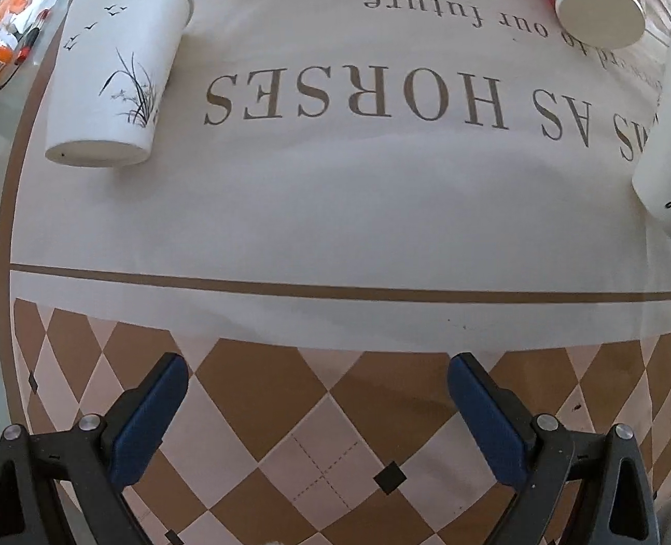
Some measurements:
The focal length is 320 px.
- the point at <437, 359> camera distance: 12.1 cm.
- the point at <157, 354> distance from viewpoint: 13.0 cm.
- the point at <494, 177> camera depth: 11.9 cm.
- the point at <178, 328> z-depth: 12.9 cm.
